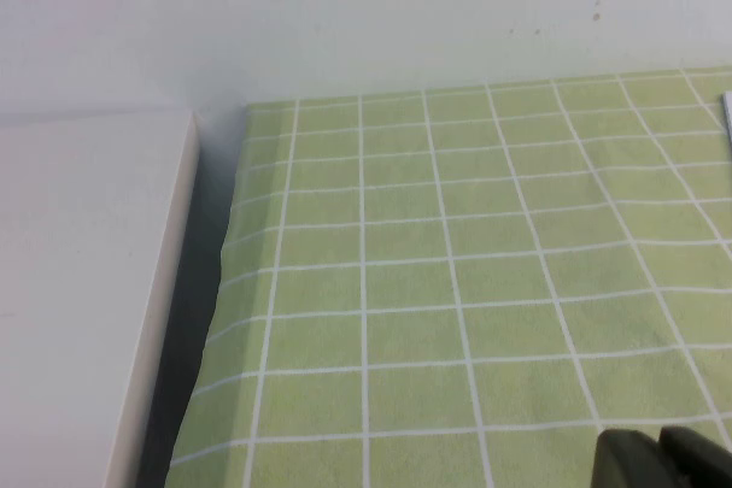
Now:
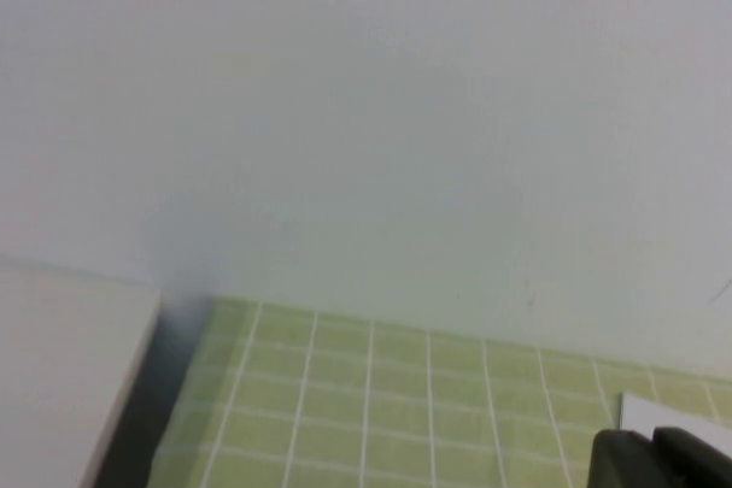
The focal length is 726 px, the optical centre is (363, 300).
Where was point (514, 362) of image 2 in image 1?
[591, 92]
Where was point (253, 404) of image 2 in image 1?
[311, 186]
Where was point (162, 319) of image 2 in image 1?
[202, 148]
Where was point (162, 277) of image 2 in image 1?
[187, 96]
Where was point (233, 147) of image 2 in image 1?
out of view
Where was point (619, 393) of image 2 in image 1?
[720, 94]
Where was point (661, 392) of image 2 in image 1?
out of view
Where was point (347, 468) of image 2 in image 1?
[426, 218]
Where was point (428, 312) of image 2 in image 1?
[483, 61]
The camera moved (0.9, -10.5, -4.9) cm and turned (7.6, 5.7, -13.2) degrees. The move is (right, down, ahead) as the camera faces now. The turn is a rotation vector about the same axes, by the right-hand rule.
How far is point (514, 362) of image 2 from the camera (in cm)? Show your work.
Match in image 1: (591, 92)
Lens distortion: small
Corrected for the turn = (591, 92) rotated by (-7.6, -5.7, 13.2) degrees = (538, 242)
Disparity in y = 242 - 362 = -120 px
Pixels from centre = 242 - 300 = -58 px
Depth = (focal length * move down - pixels from centre * move ahead) / disparity = (726 * (-10.5) - (-58) * (-4.9)) / (-120) = (-7623 - 284.2) / (-120) = -7907.2 / (-120) = 65.9 cm
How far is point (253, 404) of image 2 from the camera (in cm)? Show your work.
Match in image 1: (311, 186)
Lens distortion: small
Corrected for the turn = (311, 186) rotated by (-7.6, -5.7, 13.2) degrees = (256, 265)
Disparity in y = 265 - 404 = -139 px
Pixels from centre = 265 - 300 = -35 px
Depth = (focal length * move down - pixels from centre * move ahead) / disparity = (726 * (-10.5) - (-35) * (-4.9)) / (-139) = (-7623 - 171.5) / (-139) = -7794.5 / (-139) = 56.1 cm
